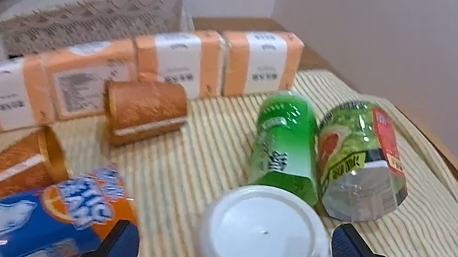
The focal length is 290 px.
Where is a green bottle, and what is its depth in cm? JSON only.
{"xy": [281, 162], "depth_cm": 23.4}
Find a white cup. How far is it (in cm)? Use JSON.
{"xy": [261, 248], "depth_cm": 13.0}
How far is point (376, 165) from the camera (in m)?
0.211
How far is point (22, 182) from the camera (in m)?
0.188
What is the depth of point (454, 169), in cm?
38.2
